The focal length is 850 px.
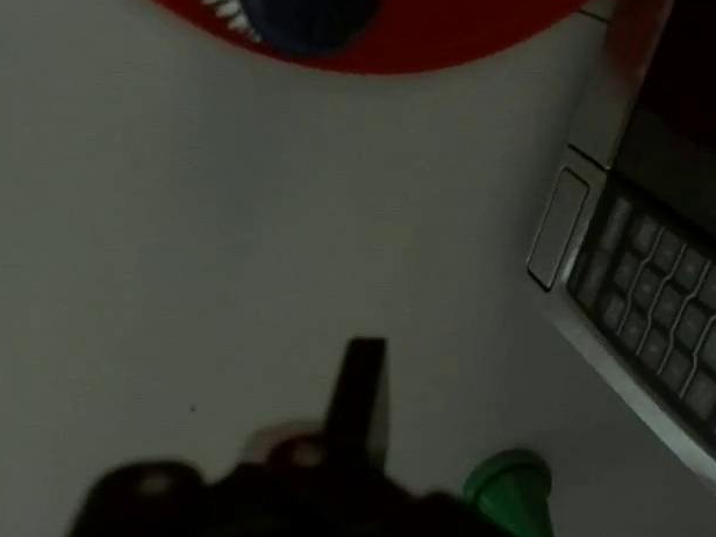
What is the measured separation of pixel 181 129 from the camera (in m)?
0.414

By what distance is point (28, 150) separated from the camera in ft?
1.310

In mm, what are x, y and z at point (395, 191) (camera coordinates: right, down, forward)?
(21, -42, 464)

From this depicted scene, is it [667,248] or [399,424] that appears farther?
[399,424]

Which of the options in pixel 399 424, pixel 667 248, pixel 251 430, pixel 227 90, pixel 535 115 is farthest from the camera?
pixel 399 424

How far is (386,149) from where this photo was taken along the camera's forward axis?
451mm

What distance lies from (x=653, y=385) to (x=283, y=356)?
21.1 centimetres

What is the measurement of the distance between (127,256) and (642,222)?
0.251m

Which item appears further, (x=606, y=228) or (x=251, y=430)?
(x=251, y=430)

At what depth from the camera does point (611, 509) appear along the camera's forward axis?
0.649 metres

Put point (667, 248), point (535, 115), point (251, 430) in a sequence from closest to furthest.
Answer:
1. point (667, 248)
2. point (535, 115)
3. point (251, 430)

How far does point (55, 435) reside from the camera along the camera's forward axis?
47.2 centimetres

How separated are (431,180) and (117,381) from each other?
0.198m

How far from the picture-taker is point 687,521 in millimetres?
689

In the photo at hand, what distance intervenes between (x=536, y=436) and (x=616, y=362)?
198mm

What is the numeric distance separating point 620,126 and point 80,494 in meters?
0.353

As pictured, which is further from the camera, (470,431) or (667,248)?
(470,431)

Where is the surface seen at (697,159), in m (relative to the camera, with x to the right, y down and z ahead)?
(0.151, -0.048, 0.364)

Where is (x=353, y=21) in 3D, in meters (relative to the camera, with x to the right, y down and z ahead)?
(-0.001, -0.097, 0.336)

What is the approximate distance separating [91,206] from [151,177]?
30 mm

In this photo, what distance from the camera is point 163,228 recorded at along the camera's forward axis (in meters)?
0.434

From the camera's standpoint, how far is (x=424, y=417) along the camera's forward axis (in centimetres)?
54.5

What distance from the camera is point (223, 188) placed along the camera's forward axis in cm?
43.4
